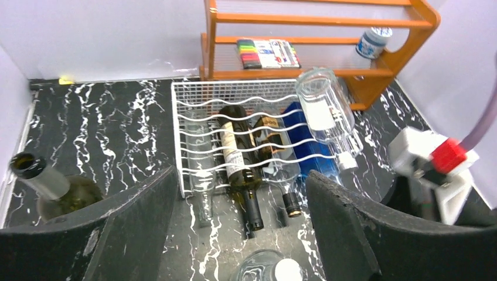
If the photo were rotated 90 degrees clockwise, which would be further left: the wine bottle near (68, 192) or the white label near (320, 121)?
the wine bottle
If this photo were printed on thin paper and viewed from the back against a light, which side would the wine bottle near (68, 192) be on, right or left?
right
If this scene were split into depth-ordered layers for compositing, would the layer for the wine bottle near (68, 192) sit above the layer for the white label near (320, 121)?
yes
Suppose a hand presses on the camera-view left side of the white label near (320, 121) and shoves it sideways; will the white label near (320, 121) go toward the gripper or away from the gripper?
away from the gripper
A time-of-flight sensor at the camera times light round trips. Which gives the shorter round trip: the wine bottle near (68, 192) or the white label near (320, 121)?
the wine bottle
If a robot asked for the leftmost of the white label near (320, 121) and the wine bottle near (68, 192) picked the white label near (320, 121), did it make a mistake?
yes
